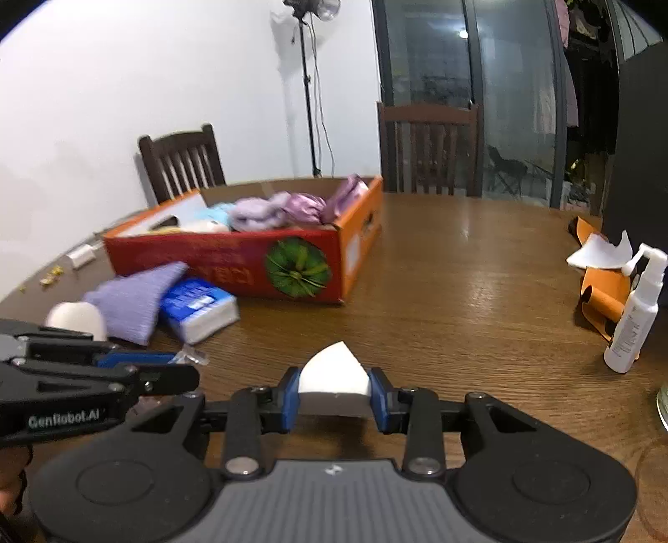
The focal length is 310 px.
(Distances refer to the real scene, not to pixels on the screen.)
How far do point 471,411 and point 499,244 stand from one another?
342 millimetres

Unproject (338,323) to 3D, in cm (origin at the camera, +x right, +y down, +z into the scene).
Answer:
(0.2, 1.7, 24.8)

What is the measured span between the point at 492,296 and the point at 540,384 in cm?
10.9

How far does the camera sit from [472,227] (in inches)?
15.94

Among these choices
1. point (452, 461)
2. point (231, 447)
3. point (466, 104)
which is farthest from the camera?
point (466, 104)

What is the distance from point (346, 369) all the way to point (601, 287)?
0.951ft

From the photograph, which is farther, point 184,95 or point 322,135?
point 322,135

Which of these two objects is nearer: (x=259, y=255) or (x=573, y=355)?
(x=573, y=355)

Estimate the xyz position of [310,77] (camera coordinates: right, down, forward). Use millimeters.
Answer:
(-144, -1316, 1466)

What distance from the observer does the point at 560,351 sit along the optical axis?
189 millimetres

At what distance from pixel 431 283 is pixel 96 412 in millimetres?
278

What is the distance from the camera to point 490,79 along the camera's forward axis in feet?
4.44

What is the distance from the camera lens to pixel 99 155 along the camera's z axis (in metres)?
0.63

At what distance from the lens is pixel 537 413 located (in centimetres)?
15.1

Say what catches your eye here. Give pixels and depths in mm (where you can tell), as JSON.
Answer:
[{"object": "white spray bottle", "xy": [635, 318]}, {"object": "white wedge sponge", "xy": [334, 372], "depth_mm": 136}, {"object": "light stand", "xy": [307, 95], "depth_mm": 1437}]

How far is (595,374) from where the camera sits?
163 mm

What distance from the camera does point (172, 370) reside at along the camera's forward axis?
14.9cm

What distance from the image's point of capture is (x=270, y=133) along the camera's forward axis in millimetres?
1568
